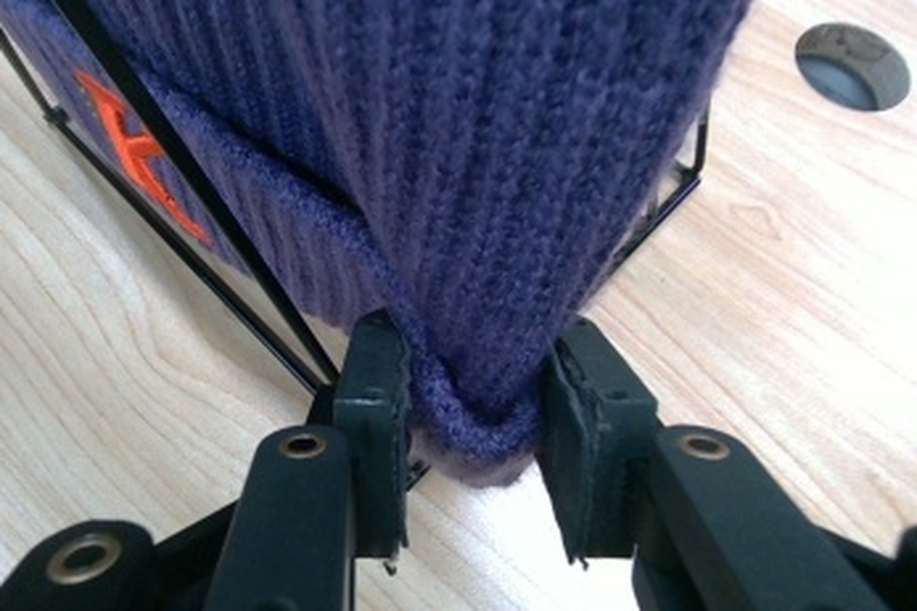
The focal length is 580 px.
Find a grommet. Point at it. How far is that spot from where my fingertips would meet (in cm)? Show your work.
Where the fingertips would meet: pixel (466, 361), depth ≈ 11.2 cm
Grommet: pixel (852, 64), depth ≈ 24.4 cm
Forward = object depth − fingertip depth = 24.4 − 11.2 = 13.2 cm
Right of the fingertips ≈ 17.7 cm
Down from the fingertips ≈ -11.7 cm
Total distance = √(forward² + right² + down²) = √(13.2² + 17.7² + (-11.7)²) = 25.0 cm
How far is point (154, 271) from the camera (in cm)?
19.4
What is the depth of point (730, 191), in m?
0.217
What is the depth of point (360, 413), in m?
0.069
